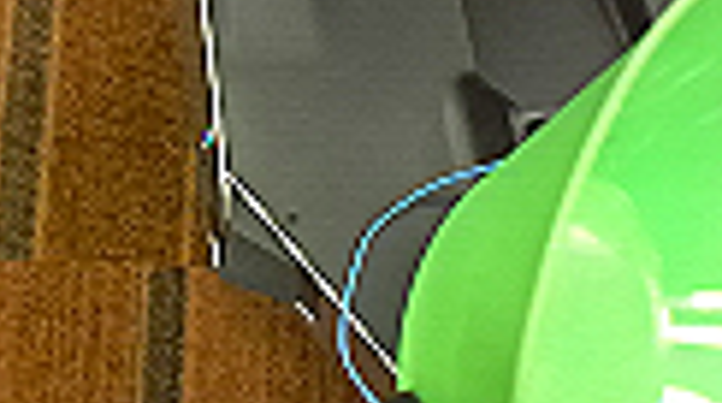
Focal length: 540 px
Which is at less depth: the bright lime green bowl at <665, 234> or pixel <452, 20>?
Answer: The bright lime green bowl at <665, 234> is closer to the camera.
